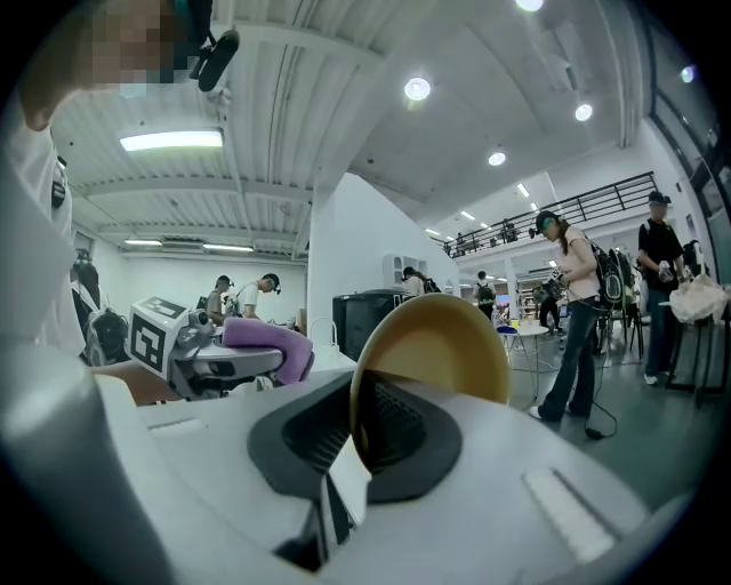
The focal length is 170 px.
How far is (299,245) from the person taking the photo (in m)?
3.90

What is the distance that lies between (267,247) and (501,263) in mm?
7191

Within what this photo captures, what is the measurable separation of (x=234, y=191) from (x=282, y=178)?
27.37 inches

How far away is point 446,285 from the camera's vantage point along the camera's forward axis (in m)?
3.98

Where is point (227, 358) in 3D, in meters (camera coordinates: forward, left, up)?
(0.155, 0.146, -0.079)

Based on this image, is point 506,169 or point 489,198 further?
point 489,198

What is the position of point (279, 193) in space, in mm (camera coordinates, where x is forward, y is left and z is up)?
(2175, 1167, 1332)

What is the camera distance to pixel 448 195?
245.39 inches

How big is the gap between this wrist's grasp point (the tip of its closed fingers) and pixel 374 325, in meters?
1.48

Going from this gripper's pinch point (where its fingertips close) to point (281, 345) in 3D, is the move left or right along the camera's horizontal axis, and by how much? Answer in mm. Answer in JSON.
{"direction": "left", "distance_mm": 91}

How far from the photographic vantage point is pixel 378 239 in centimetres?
322.7

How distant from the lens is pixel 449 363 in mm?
134

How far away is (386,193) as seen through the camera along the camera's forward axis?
6.49 meters

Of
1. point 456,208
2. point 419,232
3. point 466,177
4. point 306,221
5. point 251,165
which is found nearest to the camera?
point 251,165

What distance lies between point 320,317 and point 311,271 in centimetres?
51.2

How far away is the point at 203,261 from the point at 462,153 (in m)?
8.18

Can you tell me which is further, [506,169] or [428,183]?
[428,183]

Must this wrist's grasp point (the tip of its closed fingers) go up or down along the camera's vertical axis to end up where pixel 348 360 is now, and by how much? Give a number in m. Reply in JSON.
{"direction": "down", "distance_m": 0.504}

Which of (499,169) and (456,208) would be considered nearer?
(499,169)

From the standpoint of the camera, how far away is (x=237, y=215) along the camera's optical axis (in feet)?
9.32

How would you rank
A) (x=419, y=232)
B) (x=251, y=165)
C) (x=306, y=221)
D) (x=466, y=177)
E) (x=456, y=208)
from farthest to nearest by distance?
(x=456, y=208)
(x=466, y=177)
(x=419, y=232)
(x=306, y=221)
(x=251, y=165)

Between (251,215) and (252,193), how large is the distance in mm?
1058

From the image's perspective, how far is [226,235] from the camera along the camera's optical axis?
10.649 feet

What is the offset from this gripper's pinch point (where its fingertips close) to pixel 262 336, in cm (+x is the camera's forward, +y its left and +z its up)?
(8.4, 11.3, -0.8)

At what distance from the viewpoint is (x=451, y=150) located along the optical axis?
4.24 metres

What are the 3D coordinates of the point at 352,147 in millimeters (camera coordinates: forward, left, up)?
(1394, 80, 1325)

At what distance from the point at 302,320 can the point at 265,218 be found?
2153 millimetres
